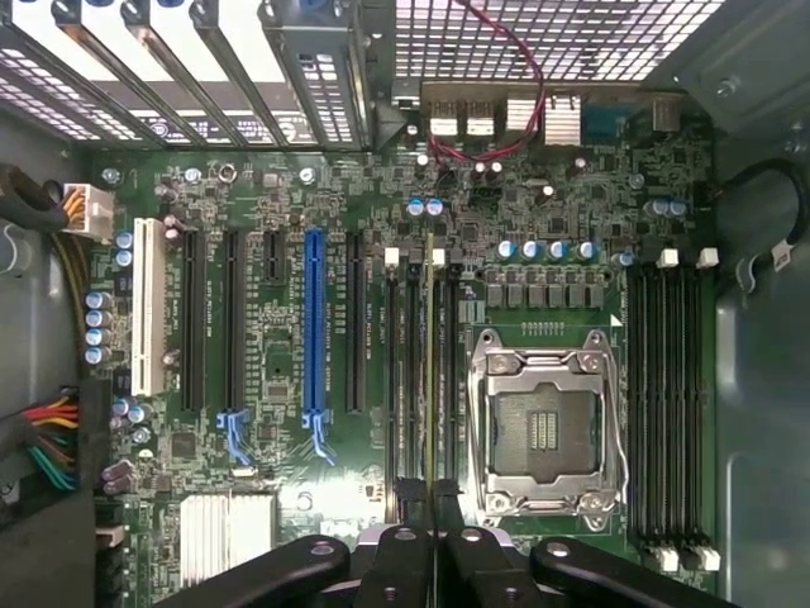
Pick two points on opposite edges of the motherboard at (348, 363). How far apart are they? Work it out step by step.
Real size ≈ 31.7 cm
Opposite edges: (94, 372), (713, 352)
Size in the image = √((713 - 94)² + (372 - 352)²) = 619 px
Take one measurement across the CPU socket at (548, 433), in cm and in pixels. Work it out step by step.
Real size ≈ 8.3 cm
Opposite edges: (548, 348), (548, 513)
Size in the image = 513 - 348 = 165 px
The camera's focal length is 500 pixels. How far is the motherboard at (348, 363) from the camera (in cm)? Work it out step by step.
Depth = focal length × real size / size in the image = 500 × 31.7 / 619 = 25.6 cm
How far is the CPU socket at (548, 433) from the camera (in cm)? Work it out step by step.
Depth = focal length × real size / size in the image = 500 × 8.3 / 165 = 25.2 cm
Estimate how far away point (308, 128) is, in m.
0.228
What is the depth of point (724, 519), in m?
0.251
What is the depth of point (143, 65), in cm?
17.2
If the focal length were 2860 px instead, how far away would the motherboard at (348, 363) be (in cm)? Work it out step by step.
Depth = focal length × real size / size in the image = 2860 × 31.7 / 619 = 146.5 cm
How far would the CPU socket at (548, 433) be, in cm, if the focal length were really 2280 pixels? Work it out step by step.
Depth = focal length × real size / size in the image = 2280 × 8.3 / 165 = 114.7 cm
